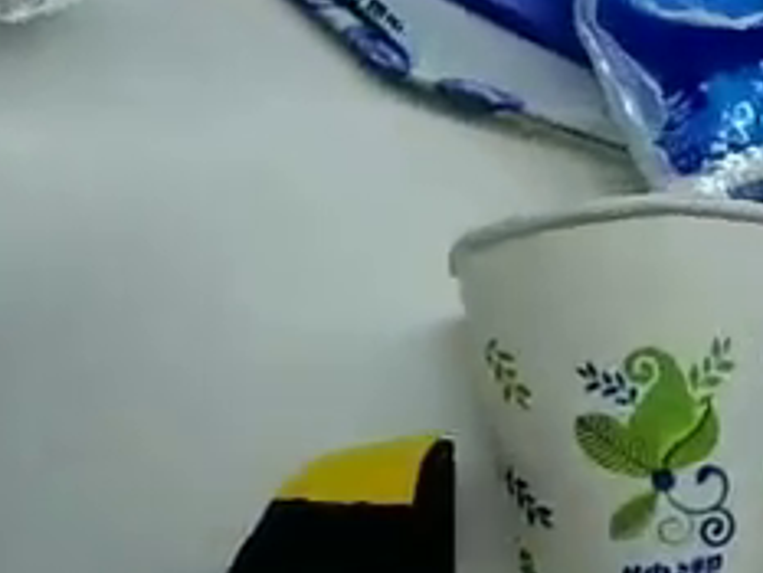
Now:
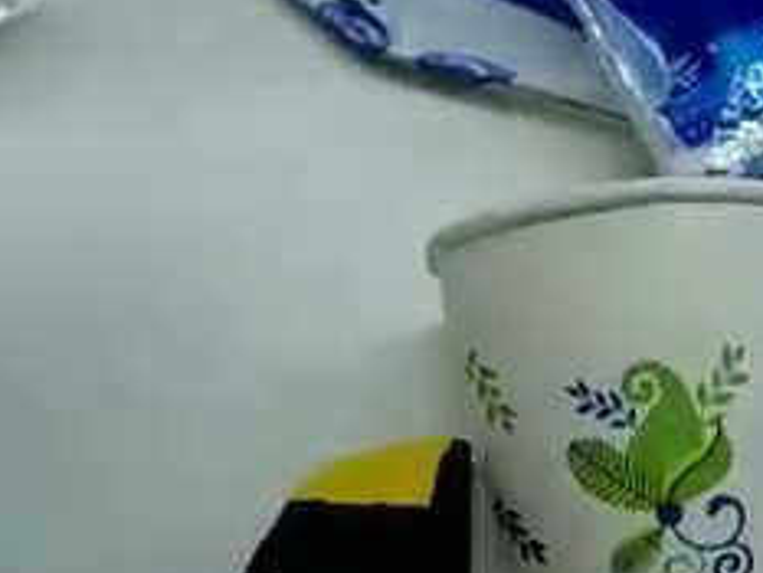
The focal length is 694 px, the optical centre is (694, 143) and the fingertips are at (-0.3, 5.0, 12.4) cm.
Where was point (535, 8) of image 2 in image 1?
[542, 43]
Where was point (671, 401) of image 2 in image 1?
[668, 382]
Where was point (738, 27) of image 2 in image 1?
[727, 69]
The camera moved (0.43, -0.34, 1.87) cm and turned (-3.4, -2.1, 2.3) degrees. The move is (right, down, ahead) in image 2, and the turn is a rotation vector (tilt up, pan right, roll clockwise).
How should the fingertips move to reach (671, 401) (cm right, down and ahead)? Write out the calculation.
Match in image 1: (668, 382)
Lens distortion: small
Corrected for the turn = (668, 382) rotated by (3.4, 2.1, -2.3) degrees = (702, 337)
Disparity in y = 337 − 401 = -64 px
Pixels from centre = 337 − 143 = 194 px
Depth = (focal length × move down − pixels from centre × move ahead) / disparity = (694 × (-0.34) − 194 × 1.87) / (-64) = (-235.96 − 362.78) / (-64) = -598.74 / (-64) = 9.4 cm
Right of the camera ≈ -0.3 cm
Down from the camera ≈ 3.7 cm
From the fingertips = (right, down, depth) − fingertips = (-0.3, 3.7, 9.4) − (-0.3, 5.0, 12.4) = (0.0, -1.3, -3.0) cm
Would the fingertips close on that exact spot? maybe
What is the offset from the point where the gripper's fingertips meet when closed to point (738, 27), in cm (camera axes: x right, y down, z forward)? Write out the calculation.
Match in image 1: (727, 69)
Lens distortion: too large to triangulate
Estimated depth ≈ 17.6 cm
Right of the camera = (x − centre x) × depth / focal length = (738 − 694) × 17.6 / 694 = 1.1 cm
Down from the camera = (y − centre y) × depth / focal length = (27 − 143) × 17.6 / 694 = -2.9 cm
From the fingertips = (right, down, depth) − fingertips = (1.1, -2.9, 17.6) − (-0.3, 5.0, 12.4) = (1.4, -7.9, 5.2) cm
Would the fingertips close on that exact spot? no
